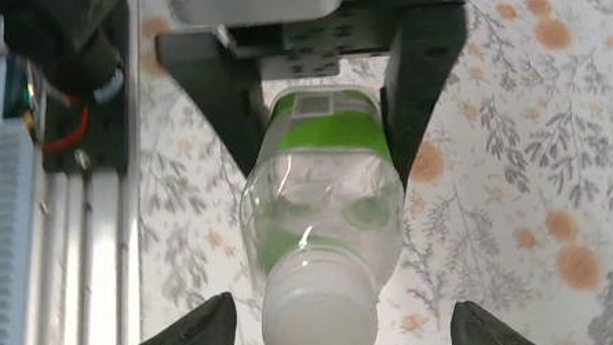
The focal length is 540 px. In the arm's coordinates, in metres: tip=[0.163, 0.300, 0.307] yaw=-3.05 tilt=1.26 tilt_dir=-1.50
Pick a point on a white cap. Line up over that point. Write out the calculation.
White cap: at (317, 320)
Where the gripper would land: (343, 311)
Gap right in the picture ~ -0.007 m
Gap up in the picture ~ -0.003 m
Picture right, in the arm's axes = (cos(yaw), sin(yaw)) = (cos(-3.05), sin(-3.05)) = (-0.996, -0.091)
Picture up, in the arm's axes = (-sin(yaw), cos(yaw)) = (0.091, -0.996)
Move = gap right * picture right + gap up * picture up = -0.007 * (-0.996, -0.091) + (-0.003) * (0.091, -0.996) = (0.007, 0.004) m
Goal = tip + move = (0.163, 0.300) + (0.007, 0.004) = (0.170, 0.304) m
Length of the move = sqrt(0.007**2 + 0.004**2) = 0.008 m
Lined up before moving (within 0.02 m)? 0.008 < 0.02, so yes
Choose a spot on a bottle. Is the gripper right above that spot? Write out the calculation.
Bottle: at (320, 189)
Where the gripper would land: (343, 311)
Gap right in the picture ~ -0.007 m
Gap up in the picture ~ 0.045 m
Picture right, in the arm's axes = (cos(yaw), sin(yaw)) = (cos(-3.05), sin(-3.05)) = (-0.996, -0.091)
Picture up, in the arm's axes = (-sin(yaw), cos(yaw)) = (0.091, -0.996)
Move = gap right * picture right + gap up * picture up = -0.007 * (-0.996, -0.091) + 0.045 * (0.091, -0.996) = (0.011, -0.044) m
Goal = tip + move = (0.163, 0.300) + (0.011, -0.044) = (0.174, 0.256) m
Length of the move = sqrt(0.011**2 + (-0.044)**2) = 0.045 m
Lined up (within 0.02 m)? 0.045 >= 0.02, so no
